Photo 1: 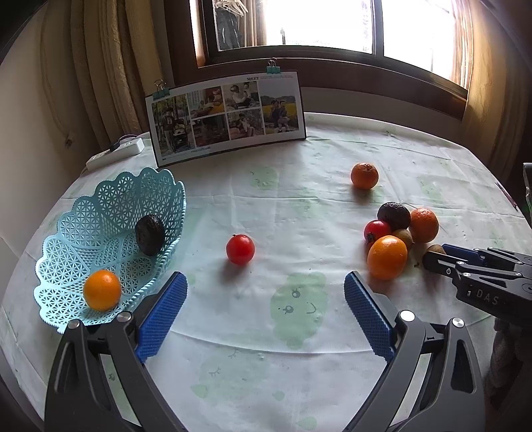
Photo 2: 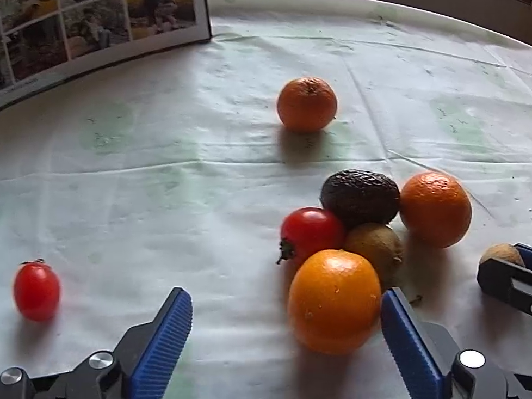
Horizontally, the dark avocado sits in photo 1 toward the left.
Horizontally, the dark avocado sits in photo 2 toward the right.
